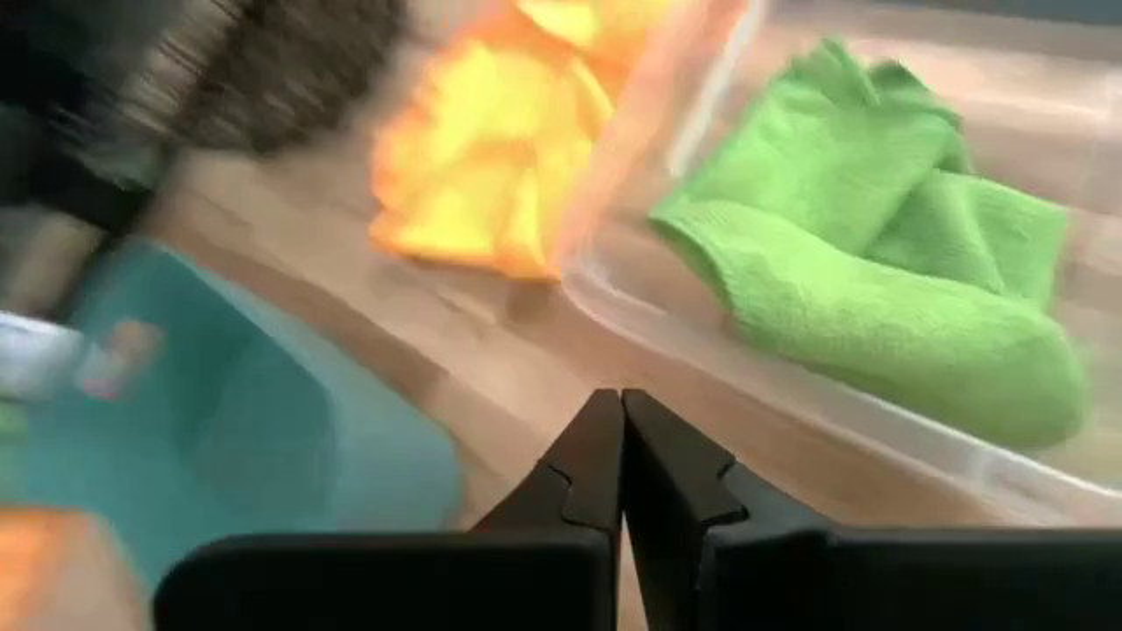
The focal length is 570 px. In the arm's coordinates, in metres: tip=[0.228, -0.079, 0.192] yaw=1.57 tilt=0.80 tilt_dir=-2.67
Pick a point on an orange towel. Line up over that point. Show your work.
Orange towel: pixel (484, 149)
Where the gripper would land: (768, 476)
Gap right in the image ~ -0.176 m
Gap up in the image ~ 0.239 m
Image right, in the arm's axes = (cos(yaw), sin(yaw)) = (cos(1.57), sin(1.57)) = (0.001, 1.000)
Image up, in the arm's axes = (-sin(yaw), cos(yaw)) = (-1.000, 0.001)
Move = gap right * image right + gap up * image up = -0.176 * (0.001, 1.000) + 0.239 * (-1.000, 0.001) = (-0.239, -0.176) m
Target = tip + move = (0.228, -0.079) + (-0.239, -0.176) = (-0.011, -0.255) m
Length of the move = sqrt((-0.239)**2 + (-0.176)**2) = 0.297 m
Lined up to begin with (within 0.02 m)? 0.297 >= 0.02, so no
